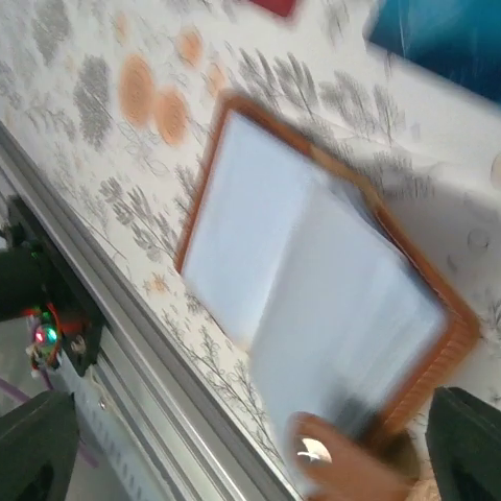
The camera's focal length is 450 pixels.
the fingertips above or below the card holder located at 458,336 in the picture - Below.
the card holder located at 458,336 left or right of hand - Right.
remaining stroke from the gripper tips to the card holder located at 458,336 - 26 mm.
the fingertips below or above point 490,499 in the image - Above.
